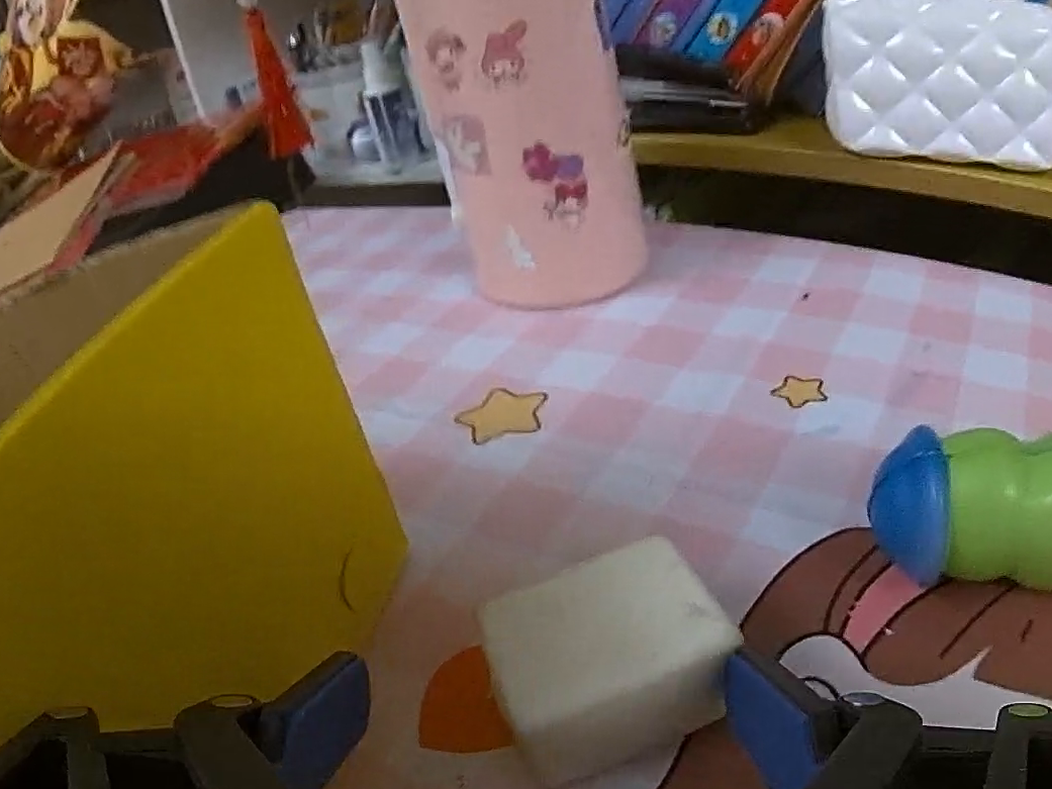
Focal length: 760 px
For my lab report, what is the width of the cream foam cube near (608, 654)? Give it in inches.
Approx. 2.0 in
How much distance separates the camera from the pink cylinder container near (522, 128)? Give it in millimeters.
Approx. 281 mm
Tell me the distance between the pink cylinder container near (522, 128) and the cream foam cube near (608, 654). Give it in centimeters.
Approx. 21.9 cm
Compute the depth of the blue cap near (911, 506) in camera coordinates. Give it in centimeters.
Approx. 16.6 cm
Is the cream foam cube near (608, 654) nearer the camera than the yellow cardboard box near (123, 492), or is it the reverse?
The yellow cardboard box
